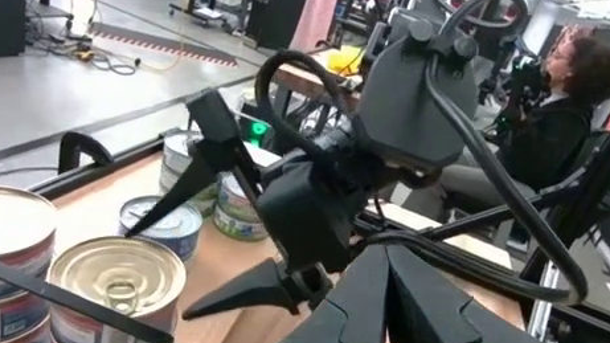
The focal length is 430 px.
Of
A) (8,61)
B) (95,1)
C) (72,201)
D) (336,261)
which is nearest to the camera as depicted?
(336,261)

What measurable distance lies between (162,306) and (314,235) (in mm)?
123

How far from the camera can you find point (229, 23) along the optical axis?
19.589ft

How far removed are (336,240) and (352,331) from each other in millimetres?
189

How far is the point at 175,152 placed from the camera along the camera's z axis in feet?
1.880

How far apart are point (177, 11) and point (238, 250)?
630.2 centimetres

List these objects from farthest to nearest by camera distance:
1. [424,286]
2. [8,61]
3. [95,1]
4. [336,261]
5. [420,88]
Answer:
[95,1]
[8,61]
[336,261]
[420,88]
[424,286]

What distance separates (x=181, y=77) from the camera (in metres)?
4.404

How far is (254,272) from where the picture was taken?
318mm

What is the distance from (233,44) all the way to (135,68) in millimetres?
1835

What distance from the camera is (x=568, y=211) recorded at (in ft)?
2.162

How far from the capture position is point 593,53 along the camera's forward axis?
168.5cm

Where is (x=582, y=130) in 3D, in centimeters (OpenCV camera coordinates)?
(120.6, -18.0, 175.0)

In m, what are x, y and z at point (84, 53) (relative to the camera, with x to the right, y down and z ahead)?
(-2.000, -1.069, 4.179)

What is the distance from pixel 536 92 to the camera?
1814mm

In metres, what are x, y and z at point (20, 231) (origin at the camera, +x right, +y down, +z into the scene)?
(-0.201, 0.043, 0.323)

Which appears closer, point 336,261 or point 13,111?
point 336,261

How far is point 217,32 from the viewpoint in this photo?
6069mm

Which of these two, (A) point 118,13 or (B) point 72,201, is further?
(A) point 118,13

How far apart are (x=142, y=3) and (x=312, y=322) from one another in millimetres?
6663

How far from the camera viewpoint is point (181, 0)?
6.126m

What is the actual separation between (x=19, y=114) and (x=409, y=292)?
3393 mm

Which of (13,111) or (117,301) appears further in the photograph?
(13,111)
